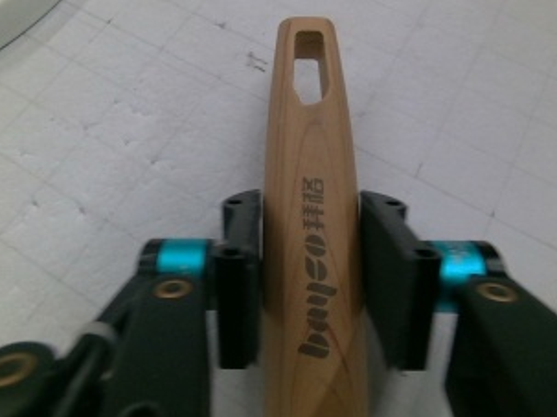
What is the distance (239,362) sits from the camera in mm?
75

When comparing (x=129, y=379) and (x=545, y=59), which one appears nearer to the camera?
(x=129, y=379)

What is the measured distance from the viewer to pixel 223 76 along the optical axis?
0.437 feet

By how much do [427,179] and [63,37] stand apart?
0.133 m

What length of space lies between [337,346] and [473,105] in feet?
0.322

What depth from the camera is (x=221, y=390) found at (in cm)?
9.7

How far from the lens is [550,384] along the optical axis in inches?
1.93

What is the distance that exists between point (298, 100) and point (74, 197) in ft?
0.242

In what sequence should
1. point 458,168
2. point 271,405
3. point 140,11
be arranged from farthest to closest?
point 140,11, point 458,168, point 271,405

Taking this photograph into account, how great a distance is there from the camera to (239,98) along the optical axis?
0.130m

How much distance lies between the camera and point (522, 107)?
0.131 metres

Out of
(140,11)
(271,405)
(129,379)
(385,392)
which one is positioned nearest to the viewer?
(129,379)

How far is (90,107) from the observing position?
128 mm

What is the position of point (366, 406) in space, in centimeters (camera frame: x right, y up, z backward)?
(1.7, -3.7, -7.5)

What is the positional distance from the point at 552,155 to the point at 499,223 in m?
0.031

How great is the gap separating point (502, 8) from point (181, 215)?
0.452 ft

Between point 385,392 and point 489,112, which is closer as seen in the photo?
point 385,392

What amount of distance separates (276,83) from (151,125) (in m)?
0.053

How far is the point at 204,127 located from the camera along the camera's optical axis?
0.414 feet

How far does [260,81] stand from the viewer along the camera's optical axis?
0.133 meters

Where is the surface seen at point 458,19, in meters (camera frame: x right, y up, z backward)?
(0.065, 0.069, -0.144)

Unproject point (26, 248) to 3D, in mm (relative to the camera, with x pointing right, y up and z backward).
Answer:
(-71, -11, -111)

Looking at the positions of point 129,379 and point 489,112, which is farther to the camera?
point 489,112
